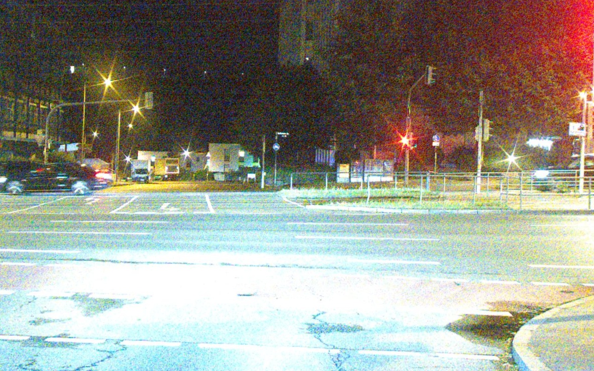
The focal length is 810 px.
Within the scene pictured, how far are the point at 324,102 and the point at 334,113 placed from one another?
1060 mm

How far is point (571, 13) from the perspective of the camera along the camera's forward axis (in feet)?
166

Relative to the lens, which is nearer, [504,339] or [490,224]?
[504,339]

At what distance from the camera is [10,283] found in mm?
9962

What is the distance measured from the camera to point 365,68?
2504 inches

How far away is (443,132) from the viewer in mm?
58635

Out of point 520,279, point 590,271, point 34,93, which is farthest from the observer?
point 34,93

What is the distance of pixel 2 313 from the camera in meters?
7.94

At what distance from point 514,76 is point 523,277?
137ft

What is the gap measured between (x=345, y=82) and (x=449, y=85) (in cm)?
1193

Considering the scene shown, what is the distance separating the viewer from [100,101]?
51.5m

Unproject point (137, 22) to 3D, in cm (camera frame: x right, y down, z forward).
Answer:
(-617, -599, 3079)

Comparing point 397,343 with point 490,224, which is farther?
point 490,224

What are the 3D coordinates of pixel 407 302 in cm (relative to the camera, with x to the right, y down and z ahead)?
(127, 129, 946)

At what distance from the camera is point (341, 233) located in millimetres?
17770

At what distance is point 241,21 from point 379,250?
1767cm

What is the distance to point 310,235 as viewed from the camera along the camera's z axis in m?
17.3

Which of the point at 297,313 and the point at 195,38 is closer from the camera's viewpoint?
the point at 297,313

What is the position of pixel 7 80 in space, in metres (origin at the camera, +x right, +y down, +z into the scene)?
(-22.56, -7.76, 61.90)

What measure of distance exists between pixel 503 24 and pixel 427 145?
33.0 feet

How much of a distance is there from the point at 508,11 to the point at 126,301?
159 feet

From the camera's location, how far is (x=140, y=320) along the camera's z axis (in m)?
7.94

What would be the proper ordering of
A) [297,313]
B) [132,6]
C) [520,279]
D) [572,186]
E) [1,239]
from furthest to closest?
[572,186] → [132,6] → [1,239] → [520,279] → [297,313]
